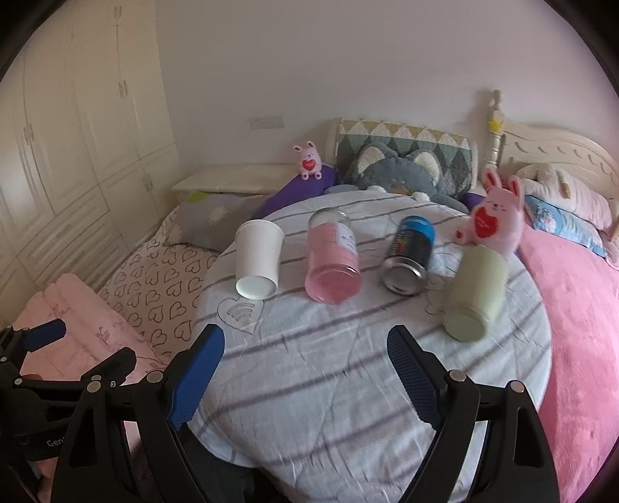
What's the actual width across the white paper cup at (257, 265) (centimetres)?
about 5.9 cm
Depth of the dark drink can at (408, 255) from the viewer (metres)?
about 0.268 m
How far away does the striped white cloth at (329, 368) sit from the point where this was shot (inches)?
about 9.1 in
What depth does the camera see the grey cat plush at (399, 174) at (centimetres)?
about 86.7 cm
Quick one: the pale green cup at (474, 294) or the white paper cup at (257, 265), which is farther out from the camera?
the white paper cup
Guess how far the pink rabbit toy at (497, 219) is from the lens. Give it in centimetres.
about 29.3 cm
